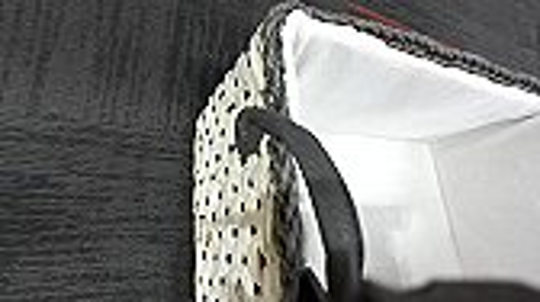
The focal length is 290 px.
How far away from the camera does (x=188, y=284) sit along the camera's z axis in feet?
0.984

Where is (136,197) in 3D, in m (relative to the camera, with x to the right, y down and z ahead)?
(-0.129, 0.039, 0.287)

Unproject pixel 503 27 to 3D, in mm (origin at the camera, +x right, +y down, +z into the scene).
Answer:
(571, -318, 689)

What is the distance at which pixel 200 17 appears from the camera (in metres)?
0.343

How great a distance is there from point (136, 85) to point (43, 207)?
0.143 m

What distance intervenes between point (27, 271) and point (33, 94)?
156 mm

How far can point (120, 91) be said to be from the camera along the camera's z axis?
11.49 inches

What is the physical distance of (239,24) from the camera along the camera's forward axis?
36.6 cm

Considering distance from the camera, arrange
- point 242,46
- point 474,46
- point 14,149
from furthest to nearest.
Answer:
point 474,46 > point 242,46 > point 14,149

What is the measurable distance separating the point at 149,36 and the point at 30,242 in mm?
228

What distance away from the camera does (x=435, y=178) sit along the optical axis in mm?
415

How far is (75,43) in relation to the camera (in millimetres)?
279

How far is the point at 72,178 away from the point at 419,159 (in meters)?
0.425

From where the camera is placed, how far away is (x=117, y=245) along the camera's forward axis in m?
0.276

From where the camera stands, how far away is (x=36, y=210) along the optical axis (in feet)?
0.825

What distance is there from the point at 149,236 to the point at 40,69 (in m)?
0.186

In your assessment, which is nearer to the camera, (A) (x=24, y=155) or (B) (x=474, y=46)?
(A) (x=24, y=155)

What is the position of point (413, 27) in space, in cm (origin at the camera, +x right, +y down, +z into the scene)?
(27.3, -24.5, 53.3)

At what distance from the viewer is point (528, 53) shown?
73.4 cm

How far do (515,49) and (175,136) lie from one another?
0.851m

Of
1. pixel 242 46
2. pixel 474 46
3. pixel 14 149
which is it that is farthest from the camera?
pixel 474 46

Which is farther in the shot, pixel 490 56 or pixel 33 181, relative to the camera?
pixel 490 56
